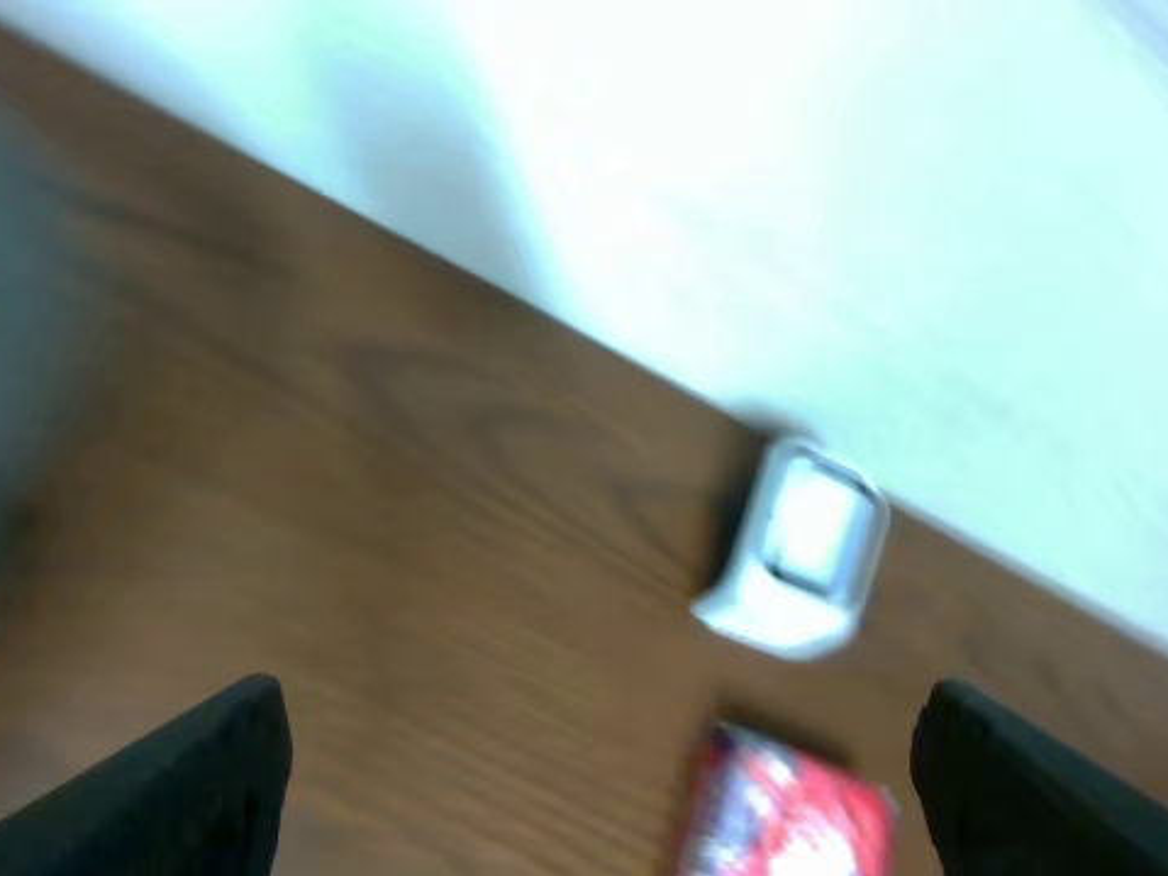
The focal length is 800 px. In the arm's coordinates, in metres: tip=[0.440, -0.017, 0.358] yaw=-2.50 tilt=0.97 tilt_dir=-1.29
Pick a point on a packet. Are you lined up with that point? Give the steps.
Packet: pixel (791, 818)
Going straight down, the gripper lands at: (252, 777)
Offset right in the image ≈ 0.284 m
Offset up in the image ≈ -0.016 m
Image right, in the arm's axes = (cos(yaw), sin(yaw)) = (cos(-2.50), sin(-2.50)) = (-0.801, -0.598)
Image up, in the arm's axes = (-sin(yaw), cos(yaw)) = (0.598, -0.801)
Move = offset right · image right + offset up · image up = 0.284 · (-0.801, -0.598) + (-0.016) · (0.598, -0.801) = (-0.237, -0.157) m
Goal = tip + move = (0.440, -0.017) + (-0.237, -0.157) = (0.203, -0.174) m
Length of the move = √((-0.237)² + (-0.157)²) = 0.284 m
Lined up (within 0.02 m)? 0.284 ≥ 0.02, so no
